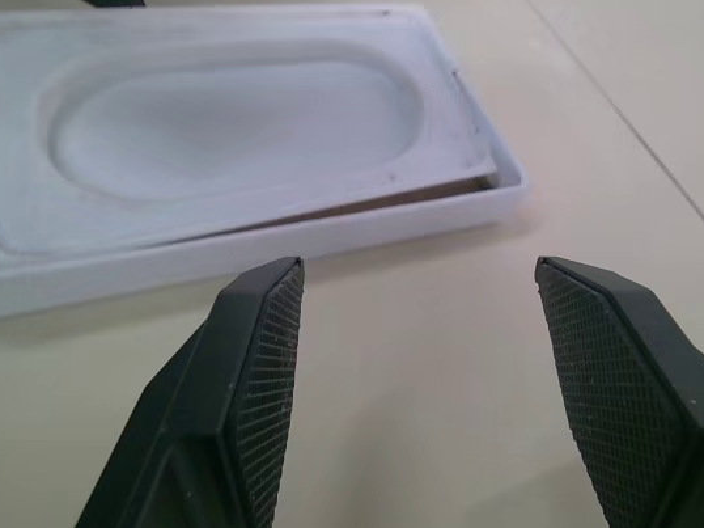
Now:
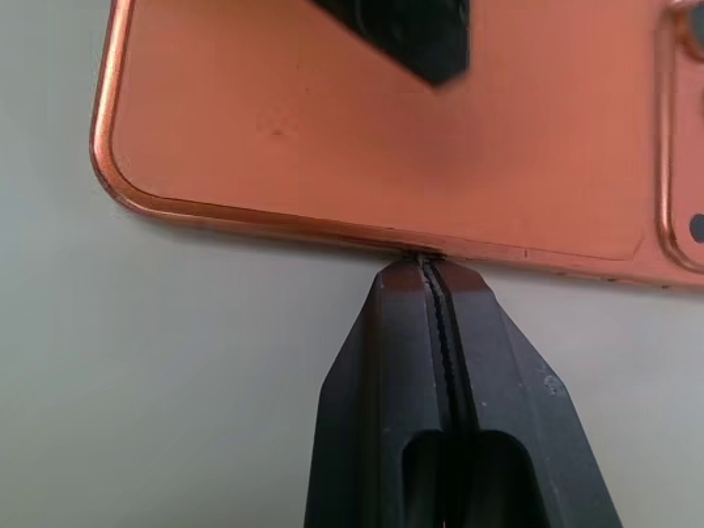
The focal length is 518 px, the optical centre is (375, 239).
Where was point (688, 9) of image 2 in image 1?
out of view
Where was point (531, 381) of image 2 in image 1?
on the gripper
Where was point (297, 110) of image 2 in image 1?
out of view
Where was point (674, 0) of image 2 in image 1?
out of view
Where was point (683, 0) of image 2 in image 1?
out of view
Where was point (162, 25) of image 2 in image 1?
out of view
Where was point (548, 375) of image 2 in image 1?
on the gripper
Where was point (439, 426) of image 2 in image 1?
on the gripper
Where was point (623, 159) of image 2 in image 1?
out of view
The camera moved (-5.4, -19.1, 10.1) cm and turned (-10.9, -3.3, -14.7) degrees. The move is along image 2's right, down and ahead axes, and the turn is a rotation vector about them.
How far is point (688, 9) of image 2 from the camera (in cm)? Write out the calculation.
In image 1: out of view, so can't triangulate
Depth ≈ 12.2 cm
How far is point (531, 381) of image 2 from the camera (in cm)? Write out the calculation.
In image 1: it moves with the camera, so can't triangulate
Depth ≈ 6.3 cm
